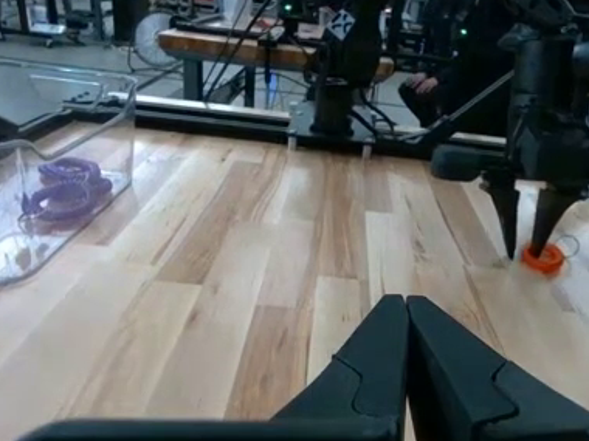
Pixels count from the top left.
Of the two, the surface at column 160, row 417 and the surface at column 118, row 51, the one nearest the camera is the surface at column 160, row 417.
Of the two, the surface at column 137, row 225 and the surface at column 65, row 384, the one nearest the camera is the surface at column 65, row 384.
Of the two, the surface at column 546, row 45 and the surface at column 39, row 328, the one nearest the camera is the surface at column 39, row 328.
Seen from the camera, the surface at column 506, row 335 lies at a depth of 35.6 cm.
